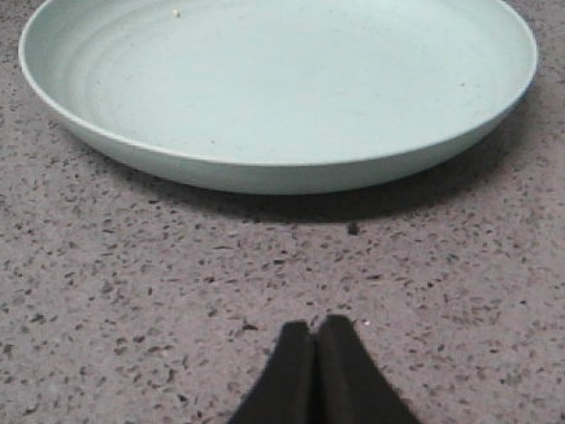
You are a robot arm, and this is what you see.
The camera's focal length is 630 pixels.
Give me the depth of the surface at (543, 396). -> 15.5 centimetres
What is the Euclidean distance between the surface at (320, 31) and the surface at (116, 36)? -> 9.5 centimetres
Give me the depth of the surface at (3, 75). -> 28.1 centimetres
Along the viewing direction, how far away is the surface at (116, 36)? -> 29.5 centimetres
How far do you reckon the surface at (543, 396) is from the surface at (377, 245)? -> 6.5 centimetres
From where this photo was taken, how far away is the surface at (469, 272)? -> 18.8 centimetres
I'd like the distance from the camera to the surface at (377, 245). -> 19.7 centimetres
